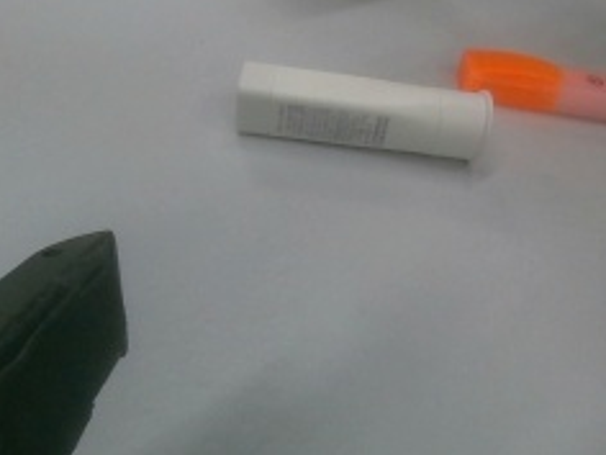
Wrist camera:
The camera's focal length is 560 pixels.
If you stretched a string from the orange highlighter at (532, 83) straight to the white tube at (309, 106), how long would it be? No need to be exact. ~0.11 m
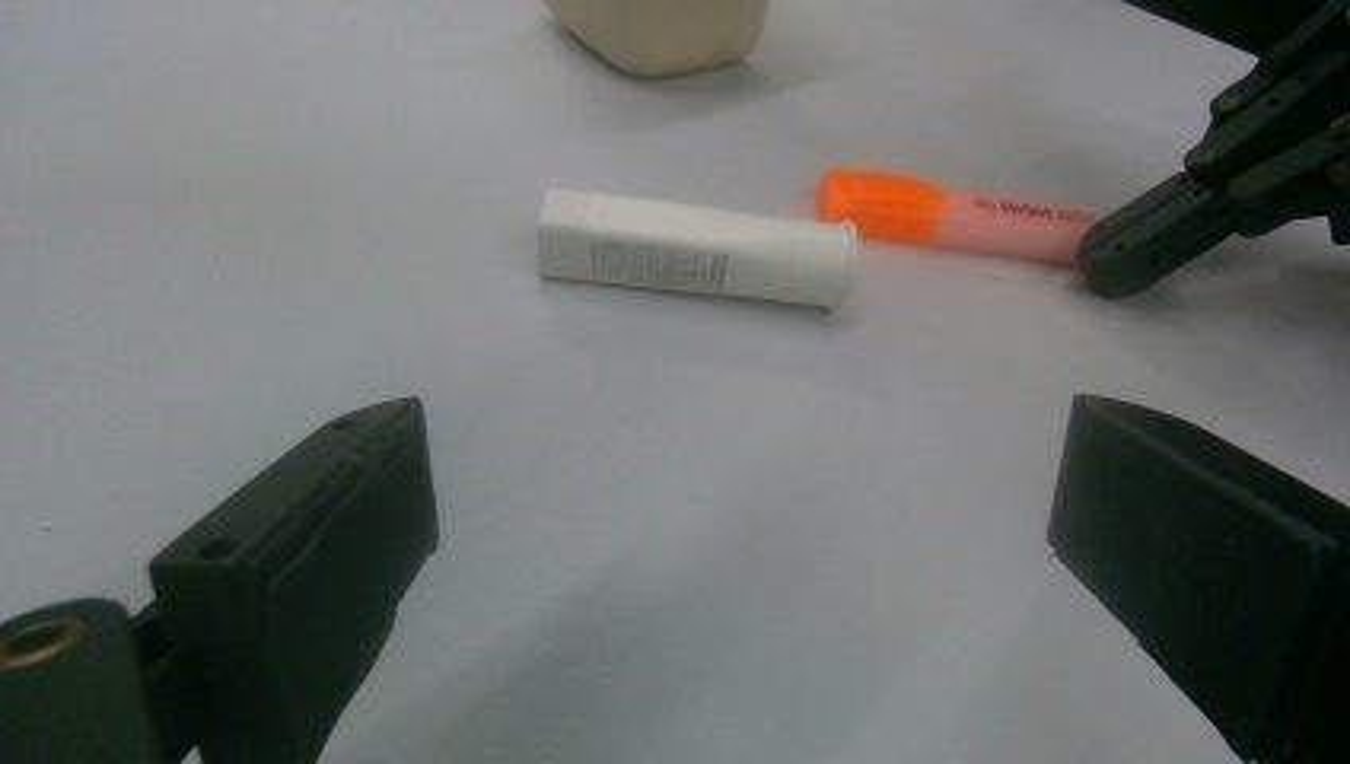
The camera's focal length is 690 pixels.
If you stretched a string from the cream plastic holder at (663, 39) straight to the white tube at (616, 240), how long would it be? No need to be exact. ~0.13 m
